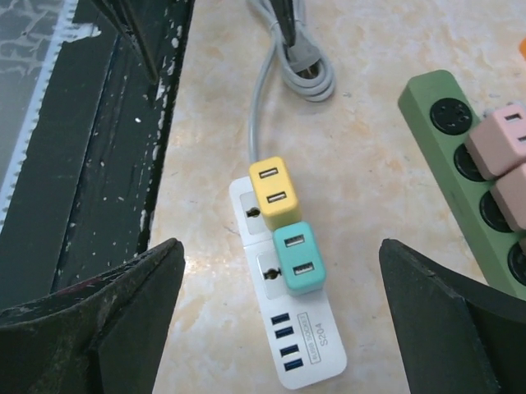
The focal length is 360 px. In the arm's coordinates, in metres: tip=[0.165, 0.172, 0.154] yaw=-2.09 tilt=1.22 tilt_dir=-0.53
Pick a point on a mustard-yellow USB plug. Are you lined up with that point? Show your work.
Mustard-yellow USB plug: at (276, 197)
Where the gripper would land, going straight down: (281, 273)
Offset right in the picture ≈ -0.004 m
Offset up in the picture ≈ 0.049 m
Picture right, in the arm's axes = (cos(yaw), sin(yaw)) = (cos(-2.09), sin(-2.09)) = (-0.496, -0.868)
Picture up, in the arm's axes = (-sin(yaw), cos(yaw)) = (0.868, -0.496)
Move = offset right × picture right + offset up × picture up = -0.004 × (-0.496, -0.868) + 0.049 × (0.868, -0.496) = (0.045, -0.021) m
Target = tip + move = (0.165, 0.172) + (0.045, -0.021) = (0.210, 0.151) m
Distance to move = √(0.045² + (-0.021)²) = 0.050 m
Lined up (within 0.02 m)? 0.050 ≥ 0.02, so no
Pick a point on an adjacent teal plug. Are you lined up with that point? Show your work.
Adjacent teal plug: at (303, 270)
Where the gripper would land, going straight down: (281, 273)
Offset right in the picture ≈ 0.014 m
Offset up in the picture ≈ 0.002 m
Picture right, in the arm's axes = (cos(yaw), sin(yaw)) = (cos(-2.09), sin(-2.09)) = (-0.496, -0.868)
Picture up, in the arm's axes = (-sin(yaw), cos(yaw)) = (0.868, -0.496)
Move = offset right × picture right + offset up × picture up = 0.014 × (-0.496, -0.868) + 0.002 × (0.868, -0.496) = (-0.005, -0.013) m
Target = tip + move = (0.165, 0.172) + (-0.005, -0.013) = (0.160, 0.159) m
Distance to move = √((-0.005)² + (-0.013)²) = 0.014 m
Lined up (within 0.02 m)? 0.014 < 0.02, so yes
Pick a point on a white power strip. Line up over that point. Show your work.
White power strip: at (308, 350)
Where the gripper would land, going straight down: (281, 273)
Offset right in the picture ≈ 0.019 m
Offset up in the picture ≈ -0.046 m
Picture right, in the arm's axes = (cos(yaw), sin(yaw)) = (cos(-2.09), sin(-2.09)) = (-0.496, -0.868)
Picture up, in the arm's axes = (-sin(yaw), cos(yaw)) = (0.868, -0.496)
Move = offset right × picture right + offset up × picture up = 0.019 × (-0.496, -0.868) + (-0.046) × (0.868, -0.496) = (-0.049, 0.006) m
Target = tip + move = (0.165, 0.172) + (-0.049, 0.006) = (0.116, 0.178) m
Distance to move = √((-0.049)² + 0.006²) = 0.049 m
Lined up already (within 0.02 m)? 0.049 ≥ 0.02, so no
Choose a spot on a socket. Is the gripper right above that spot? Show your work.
Socket: at (434, 86)
Where the gripper would land, going straight down: (281, 273)
Offset right in the picture ≈ 0.135 m
Offset up in the picture ≈ 0.171 m
Picture right, in the arm's axes = (cos(yaw), sin(yaw)) = (cos(-2.09), sin(-2.09)) = (-0.496, -0.868)
Picture up, in the arm's axes = (-sin(yaw), cos(yaw)) = (0.868, -0.496)
Move = offset right × picture right + offset up × picture up = 0.135 × (-0.496, -0.868) + 0.171 × (0.868, -0.496) = (0.081, -0.202) m
Target = tip + move = (0.165, 0.172) + (0.081, -0.202) = (0.246, -0.030) m
Distance to move = √(0.081² + (-0.202)²) = 0.218 m
Lined up (within 0.02 m)? 0.218 ≥ 0.02, so no
